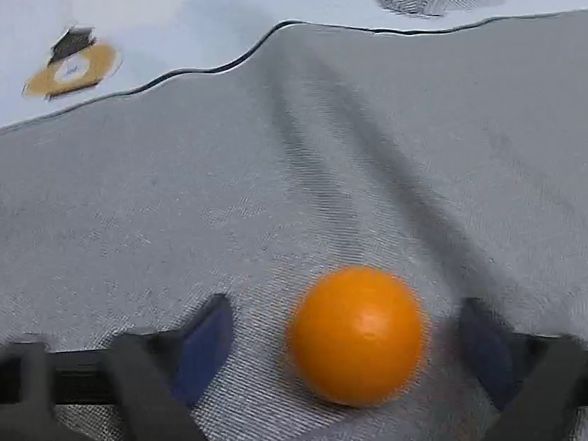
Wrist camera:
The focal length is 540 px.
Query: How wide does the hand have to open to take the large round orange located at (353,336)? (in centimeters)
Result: Looks like 3.2 centimetres.
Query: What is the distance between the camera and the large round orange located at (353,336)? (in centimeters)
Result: I'd estimate 10.9 centimetres.
